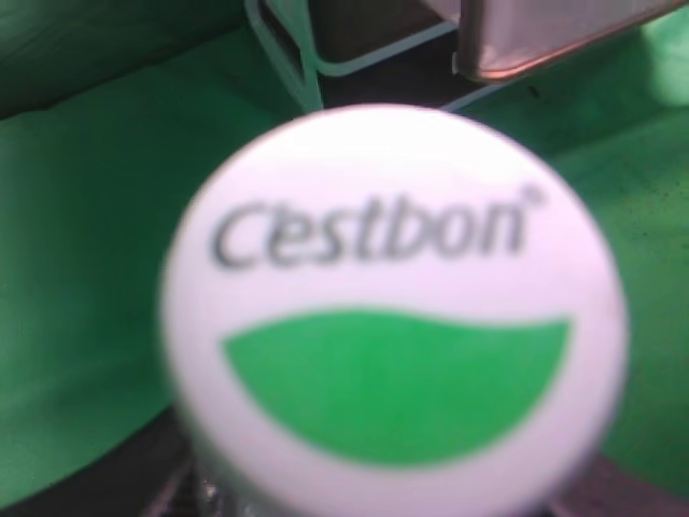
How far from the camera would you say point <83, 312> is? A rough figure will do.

~42 cm

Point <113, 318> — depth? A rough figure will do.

~42 cm

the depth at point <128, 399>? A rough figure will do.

~38 cm

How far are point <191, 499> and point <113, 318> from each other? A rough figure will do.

~39 cm

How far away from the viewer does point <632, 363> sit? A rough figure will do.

~33 cm

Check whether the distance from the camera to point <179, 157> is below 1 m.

yes

